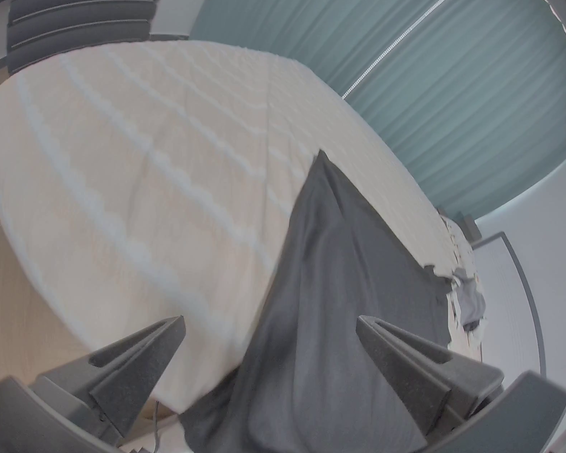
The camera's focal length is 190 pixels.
**Question:** Which of pixel (435, 297) or pixel (351, 144) is the shorter distance from the camera?
**Answer:** Pixel (435, 297) is closer.

**Question:** Which of pixel (311, 373) or pixel (266, 179) is the shorter distance from the camera?
**Answer:** Pixel (311, 373) is closer.

**Question:** Which of pixel (372, 116) or pixel (241, 372) is the shorter distance from the camera?
**Answer:** Pixel (241, 372) is closer.

**Question:** Tell me the distance from the camera to pixel (329, 142). Give it in cm. Round it.
**Answer:** Approximately 43cm.

